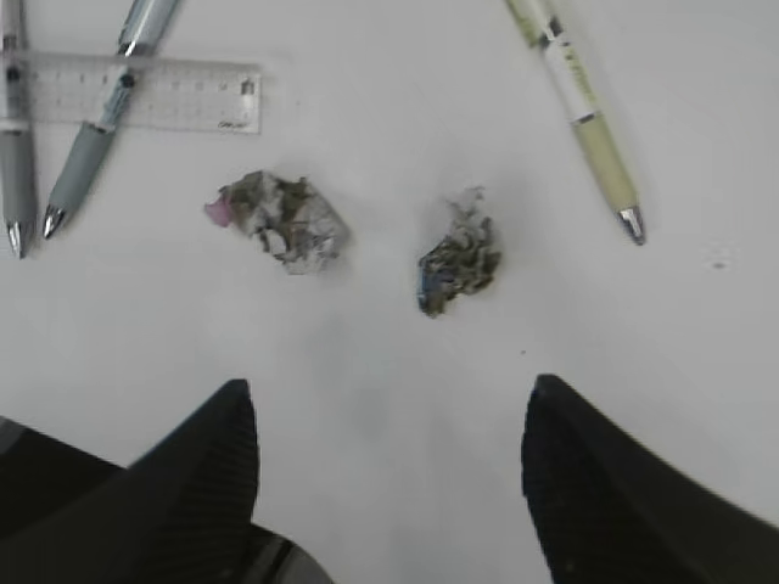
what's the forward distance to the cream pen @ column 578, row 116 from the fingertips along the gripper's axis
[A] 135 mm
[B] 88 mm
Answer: A
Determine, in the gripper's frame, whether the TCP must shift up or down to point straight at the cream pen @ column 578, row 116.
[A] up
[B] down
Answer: A
